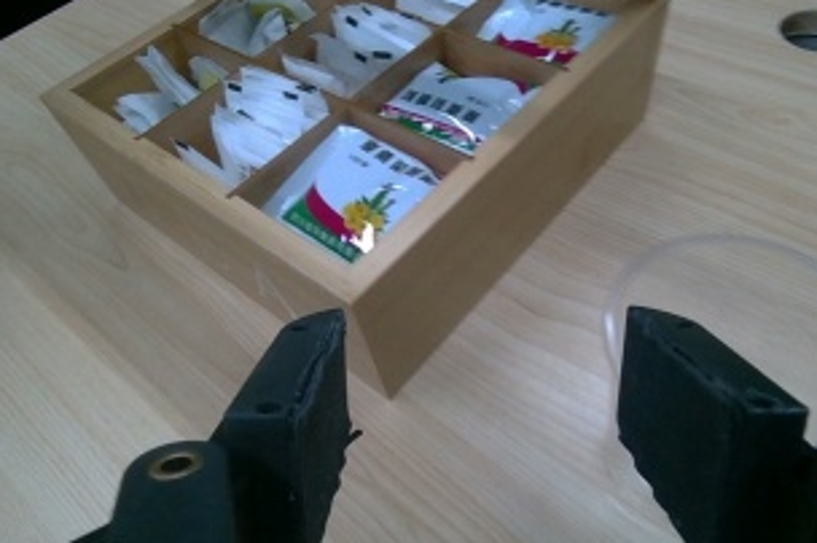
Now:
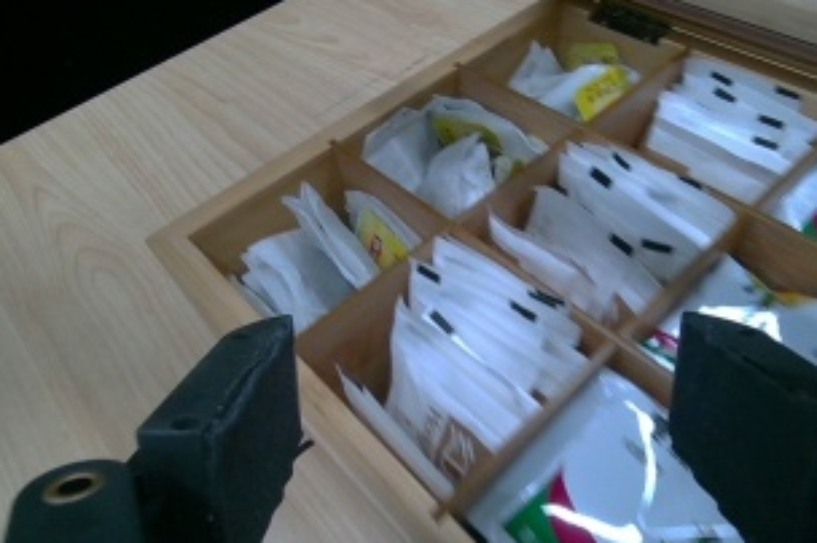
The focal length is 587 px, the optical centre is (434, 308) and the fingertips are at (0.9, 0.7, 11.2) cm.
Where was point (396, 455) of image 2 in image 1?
[208, 176]
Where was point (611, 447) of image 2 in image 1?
[342, 162]
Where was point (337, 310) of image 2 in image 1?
[173, 115]
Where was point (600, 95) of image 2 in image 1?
out of view
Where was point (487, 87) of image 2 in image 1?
out of view
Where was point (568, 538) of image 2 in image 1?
[315, 209]
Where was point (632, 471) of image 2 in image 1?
[353, 170]
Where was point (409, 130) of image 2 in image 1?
[234, 17]
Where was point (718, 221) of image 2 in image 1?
[422, 36]
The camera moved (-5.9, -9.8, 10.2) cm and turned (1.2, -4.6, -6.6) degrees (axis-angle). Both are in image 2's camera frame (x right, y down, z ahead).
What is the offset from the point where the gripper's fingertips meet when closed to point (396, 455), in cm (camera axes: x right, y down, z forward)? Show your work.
Match in image 1: (208, 176)
Lens distortion: small
Without the rotation = (208, 176) rotated by (-1.2, 4.6, 6.6) degrees = (277, 170)
Parallax in y = 170 − 455 = -285 px
Pixels from centre = 170 − 308 = -138 px
Depth = (focal length × move down − pixels from centre × move ahead) / parallax = (587 × (-9.8) − (-138) × 10.2) / (-285) = (-5752.6 − (-1407.6)) / (-285) = -4345 / (-285) = 15.2 cm
Right of the camera = (x − centre x) × depth / focal length = (396 − 434) × 15.2 / 587 = -1.0 cm
Down from the camera = (y − centre y) × depth / focal length = (455 − 308) × 15.2 / 587 = 3.8 cm
From the fingertips = (right, down, depth) − fingertips = (-1.0, 3.8, 15.2) − (0.9, 0.7, 11.2) = (-1.9, 3.1, 4.0) cm
Between the fingers? no
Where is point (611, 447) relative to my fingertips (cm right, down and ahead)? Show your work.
Match in image 1: (342, 162)
Lens distortion: small
Without the rotation = (342, 162) rotated by (-1.2, 4.6, 6.6) degrees = (406, 169)
Parallax in y = 169 − 447 = -278 px
Pixels from centre = 169 − 308 = -139 px
Depth = (focal length × move down − pixels from centre × move ahead) / parallax = (587 × (-9.8) − (-139) × 10.2) / (-278) = (-5752.6 − (-1417.8)) / (-278) = -4334.8 / (-278) = 15.6 cm
Right of the camera = (x − centre x) × depth / focal length = (611 − 434) × 15.6 / 587 = 4.7 cm
Down from the camera = (y − centre y) × depth / focal length = (447 − 308) × 15.6 / 587 = 3.7 cm
From the fingertips = (right, down, depth) − fingertips = (4.7, 3.7, 15.6) − (0.9, 0.7, 11.2) = (3.8, 3.0, 4.4) cm
Between the fingers? no
